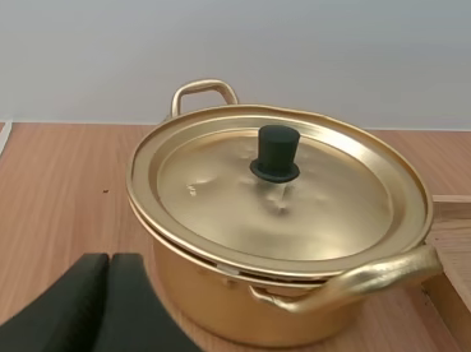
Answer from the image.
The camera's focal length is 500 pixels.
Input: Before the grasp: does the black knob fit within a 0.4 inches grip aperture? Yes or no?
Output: no
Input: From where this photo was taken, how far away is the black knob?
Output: 11 inches or so.
